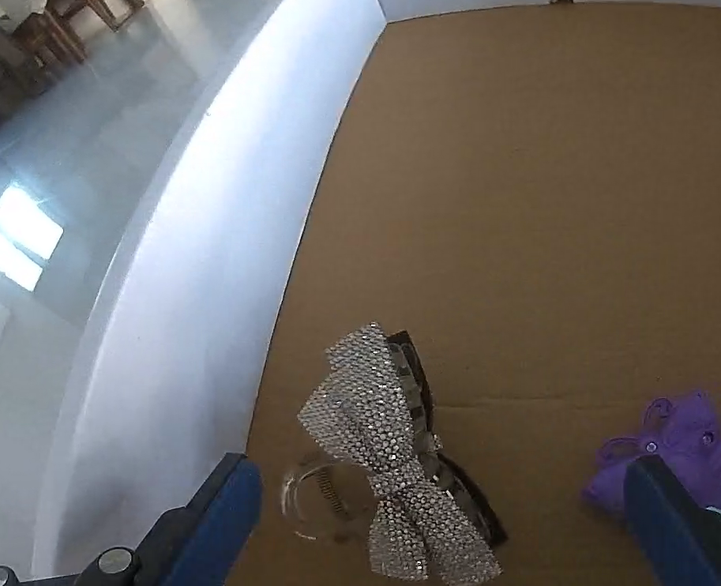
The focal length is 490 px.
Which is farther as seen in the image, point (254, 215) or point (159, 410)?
point (254, 215)

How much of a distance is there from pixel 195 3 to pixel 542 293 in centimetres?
287.6

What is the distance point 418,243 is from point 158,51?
2.46 metres

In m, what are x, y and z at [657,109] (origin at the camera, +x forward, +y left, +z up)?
(0.208, -0.152, 0.101)

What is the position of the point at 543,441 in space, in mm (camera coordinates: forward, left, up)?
(155, -63, -52)

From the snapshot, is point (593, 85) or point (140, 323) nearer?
point (140, 323)

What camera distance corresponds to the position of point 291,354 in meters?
0.21

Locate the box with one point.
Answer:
[309,40]

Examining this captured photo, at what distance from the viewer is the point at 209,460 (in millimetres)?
174

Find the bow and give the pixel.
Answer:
[399,475]

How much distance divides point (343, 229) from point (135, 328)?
12.1 centimetres

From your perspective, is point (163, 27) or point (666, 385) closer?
point (666, 385)

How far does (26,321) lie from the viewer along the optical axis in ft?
4.50

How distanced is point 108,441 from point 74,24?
3888mm

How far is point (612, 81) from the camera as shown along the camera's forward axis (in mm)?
228

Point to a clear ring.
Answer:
(313, 502)

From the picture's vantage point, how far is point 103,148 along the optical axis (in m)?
1.75

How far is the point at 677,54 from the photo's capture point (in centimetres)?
22.3

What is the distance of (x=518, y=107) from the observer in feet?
0.79

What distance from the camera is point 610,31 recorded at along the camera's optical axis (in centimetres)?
25.1
